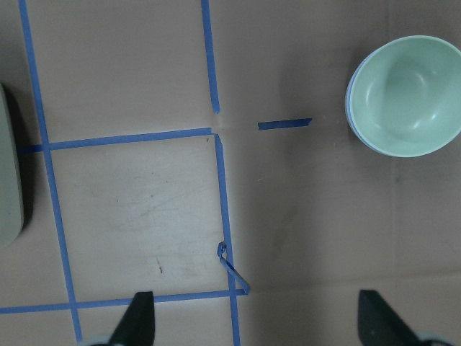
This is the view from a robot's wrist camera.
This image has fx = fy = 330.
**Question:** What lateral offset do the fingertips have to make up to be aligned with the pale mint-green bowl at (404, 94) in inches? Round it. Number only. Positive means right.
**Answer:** +8

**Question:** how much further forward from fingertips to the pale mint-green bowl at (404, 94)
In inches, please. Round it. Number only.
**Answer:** 11

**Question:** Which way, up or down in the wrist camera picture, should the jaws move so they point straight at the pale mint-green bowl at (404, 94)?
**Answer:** up

